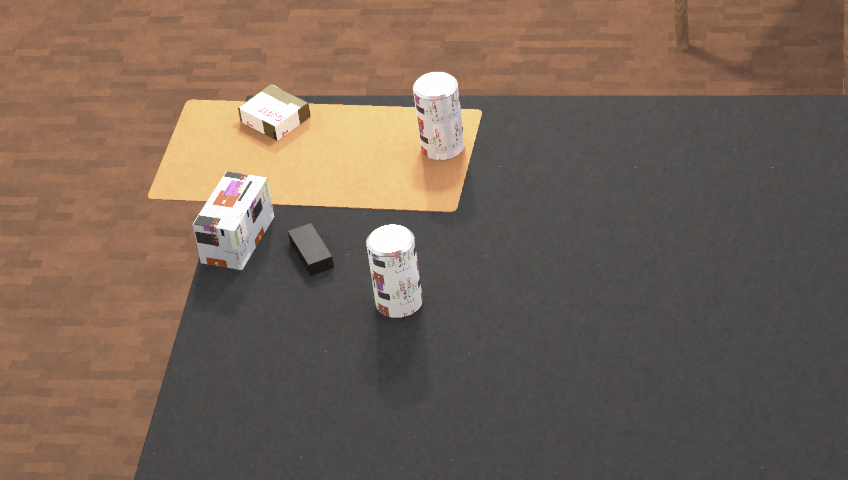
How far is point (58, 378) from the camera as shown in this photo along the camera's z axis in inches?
177.31

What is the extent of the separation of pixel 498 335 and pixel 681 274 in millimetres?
275

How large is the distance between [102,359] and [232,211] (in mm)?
1135

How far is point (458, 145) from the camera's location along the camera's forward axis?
3.623m

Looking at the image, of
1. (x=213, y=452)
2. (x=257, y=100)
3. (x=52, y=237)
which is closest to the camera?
(x=213, y=452)

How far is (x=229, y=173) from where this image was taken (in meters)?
3.542

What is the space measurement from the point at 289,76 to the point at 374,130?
1.458m

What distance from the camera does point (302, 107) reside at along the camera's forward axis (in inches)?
146.47

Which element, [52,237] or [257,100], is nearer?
[257,100]

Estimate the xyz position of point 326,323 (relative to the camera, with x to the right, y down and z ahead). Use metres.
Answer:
(-0.136, 0.116, 3.390)

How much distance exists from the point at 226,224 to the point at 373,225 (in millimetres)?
223

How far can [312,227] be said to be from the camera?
3.515m

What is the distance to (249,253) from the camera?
11.509 ft

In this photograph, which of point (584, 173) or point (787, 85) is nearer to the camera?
point (584, 173)

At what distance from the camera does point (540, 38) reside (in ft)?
16.890

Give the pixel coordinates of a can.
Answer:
(394, 271)

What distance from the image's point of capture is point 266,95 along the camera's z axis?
3.750 metres

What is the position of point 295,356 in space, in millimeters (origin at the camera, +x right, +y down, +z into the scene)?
(-176, 160, 3346)
